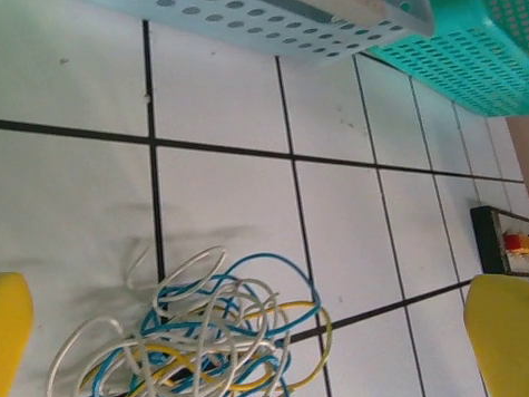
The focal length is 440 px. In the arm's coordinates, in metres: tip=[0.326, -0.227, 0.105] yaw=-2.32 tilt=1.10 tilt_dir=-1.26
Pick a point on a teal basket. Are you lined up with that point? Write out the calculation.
Teal basket: at (471, 54)
Where the gripper would land if lowered straight down: (60, 311)
Error right in the picture ≈ 0.270 m
Error up in the picture ≈ 0.200 m
Picture right, in the arm's axes = (cos(yaw), sin(yaw)) = (cos(-2.32), sin(-2.32)) = (-0.681, -0.732)
Picture up, in the arm's axes = (-sin(yaw), cos(yaw)) = (0.732, -0.681)
Move = error right * picture right + error up * picture up = 0.270 * (-0.681, -0.732) + 0.200 * (0.732, -0.681) = (-0.037, -0.334) m
Goal = tip + move = (0.326, -0.227) + (-0.037, -0.334) = (0.289, -0.561) m
Length of the move = sqrt((-0.037)^2 + (-0.334)^2) = 0.336 m
Lined up (within 0.02 m)? 0.336 >= 0.02, so no
